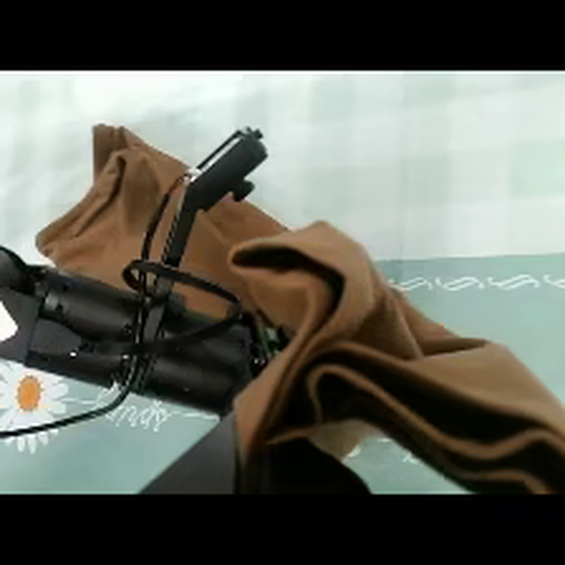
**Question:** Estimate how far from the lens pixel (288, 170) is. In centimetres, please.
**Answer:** 49.9

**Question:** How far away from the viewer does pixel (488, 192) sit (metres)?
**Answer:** 0.411

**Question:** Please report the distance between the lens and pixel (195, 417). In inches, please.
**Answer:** 20.0

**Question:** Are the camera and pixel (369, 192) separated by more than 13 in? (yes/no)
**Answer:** Yes.

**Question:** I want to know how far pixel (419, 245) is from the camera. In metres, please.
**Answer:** 0.429

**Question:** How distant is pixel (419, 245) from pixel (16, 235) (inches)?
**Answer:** 18.5

